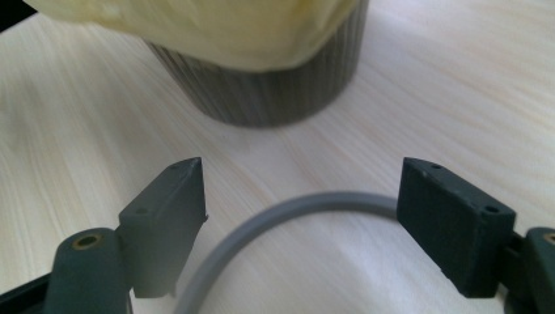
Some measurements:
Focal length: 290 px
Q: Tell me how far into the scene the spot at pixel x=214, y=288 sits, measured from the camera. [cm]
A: 18 centimeters
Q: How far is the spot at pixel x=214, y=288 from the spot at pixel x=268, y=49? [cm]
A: 15 centimeters
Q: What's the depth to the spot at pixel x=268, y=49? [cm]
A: 13 centimeters
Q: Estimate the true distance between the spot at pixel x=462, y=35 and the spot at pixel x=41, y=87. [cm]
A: 44 centimeters
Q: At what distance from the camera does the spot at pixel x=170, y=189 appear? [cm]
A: 8 centimeters
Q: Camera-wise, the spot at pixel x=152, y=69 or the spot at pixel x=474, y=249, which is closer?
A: the spot at pixel x=474, y=249
